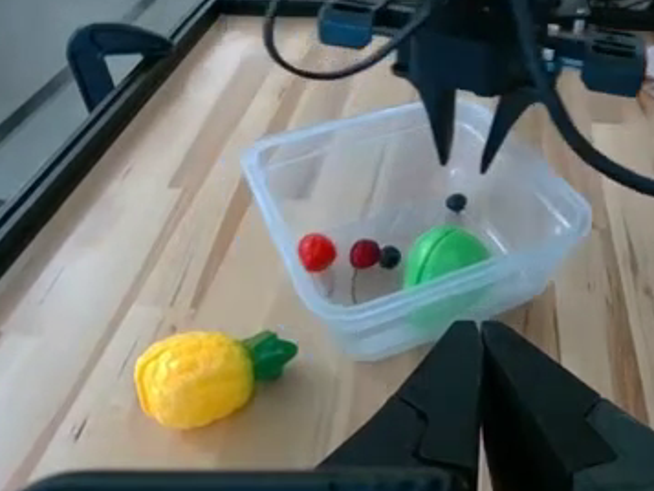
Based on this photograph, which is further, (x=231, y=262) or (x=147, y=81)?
(x=147, y=81)

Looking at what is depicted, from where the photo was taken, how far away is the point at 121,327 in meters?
0.385

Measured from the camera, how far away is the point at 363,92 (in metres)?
0.570

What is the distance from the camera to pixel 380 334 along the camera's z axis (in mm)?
315

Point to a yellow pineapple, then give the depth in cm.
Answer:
(202, 378), 30.5 cm

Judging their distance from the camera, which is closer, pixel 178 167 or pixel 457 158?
pixel 457 158

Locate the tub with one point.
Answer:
(284, 180)

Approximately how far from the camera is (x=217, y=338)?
32.0 centimetres

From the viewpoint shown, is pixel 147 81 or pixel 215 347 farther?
pixel 147 81

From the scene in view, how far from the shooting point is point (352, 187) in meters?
0.449

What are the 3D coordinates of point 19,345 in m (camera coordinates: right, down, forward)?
(-0.178, 0.059, 0.384)

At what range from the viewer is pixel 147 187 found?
49.0cm

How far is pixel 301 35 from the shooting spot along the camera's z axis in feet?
2.223

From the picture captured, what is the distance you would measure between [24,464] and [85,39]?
43.4 centimetres

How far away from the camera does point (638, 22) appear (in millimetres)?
616

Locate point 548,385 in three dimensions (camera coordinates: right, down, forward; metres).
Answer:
(0.029, 0.018, 0.074)

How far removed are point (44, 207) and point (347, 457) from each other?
46.1 centimetres

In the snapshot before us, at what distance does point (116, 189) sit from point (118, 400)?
20.0cm

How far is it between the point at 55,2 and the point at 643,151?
3715 mm
